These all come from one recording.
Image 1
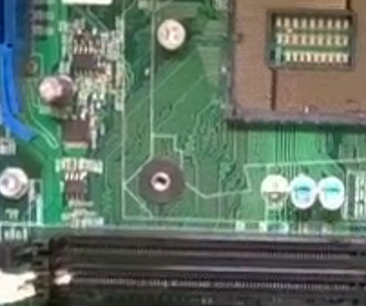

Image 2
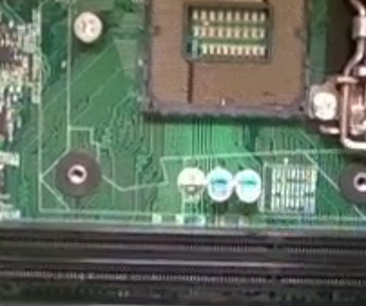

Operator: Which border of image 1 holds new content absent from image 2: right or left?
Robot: left
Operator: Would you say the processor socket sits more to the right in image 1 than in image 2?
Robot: yes
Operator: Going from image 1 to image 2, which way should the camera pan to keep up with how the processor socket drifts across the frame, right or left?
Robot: left
